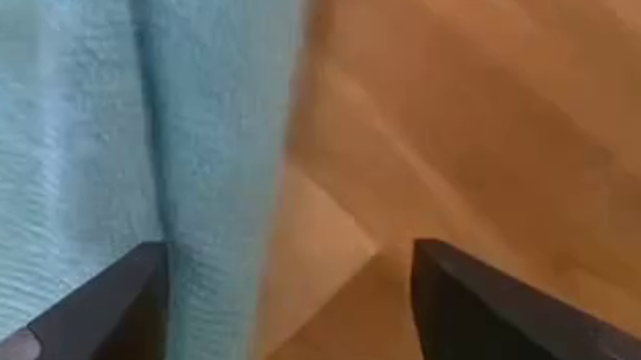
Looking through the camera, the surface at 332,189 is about 12 cm away.
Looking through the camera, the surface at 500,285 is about 9 cm away.
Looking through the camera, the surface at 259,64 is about 12 cm away.
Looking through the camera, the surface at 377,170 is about 12 cm away.
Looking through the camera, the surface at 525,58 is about 11 cm away.
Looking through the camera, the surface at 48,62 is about 12 cm away.
